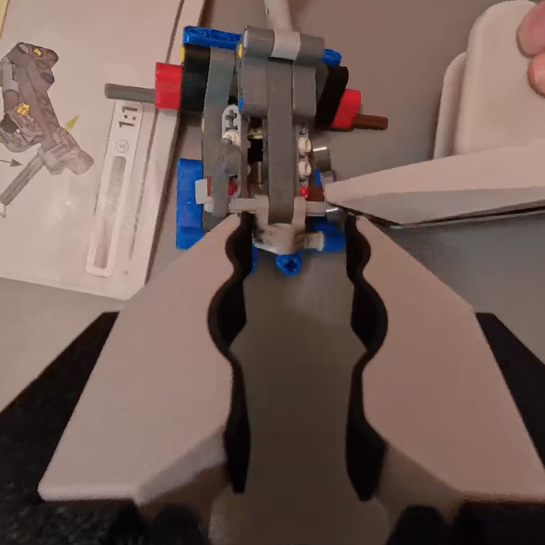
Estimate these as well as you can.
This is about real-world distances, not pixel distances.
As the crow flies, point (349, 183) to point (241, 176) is 0.034 m.
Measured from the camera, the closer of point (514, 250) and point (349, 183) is point (349, 183).
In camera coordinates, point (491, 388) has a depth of 0.077 m.
